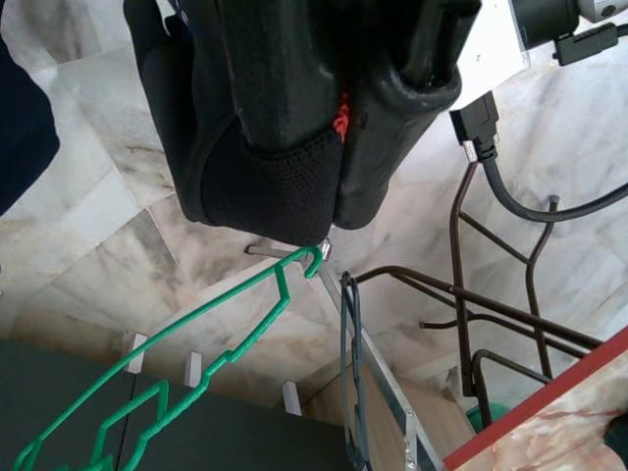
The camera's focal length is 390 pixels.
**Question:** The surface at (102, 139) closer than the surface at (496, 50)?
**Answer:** No

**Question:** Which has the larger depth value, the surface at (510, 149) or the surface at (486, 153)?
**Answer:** The surface at (510, 149)

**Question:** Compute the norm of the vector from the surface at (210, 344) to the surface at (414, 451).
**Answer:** 92.0 cm

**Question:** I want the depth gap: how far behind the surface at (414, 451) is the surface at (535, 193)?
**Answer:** 71.5 cm

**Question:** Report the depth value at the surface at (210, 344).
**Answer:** 131.5 cm

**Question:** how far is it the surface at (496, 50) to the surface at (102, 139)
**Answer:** 92.1 cm

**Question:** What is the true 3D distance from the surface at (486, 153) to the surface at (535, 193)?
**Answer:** 122.4 cm

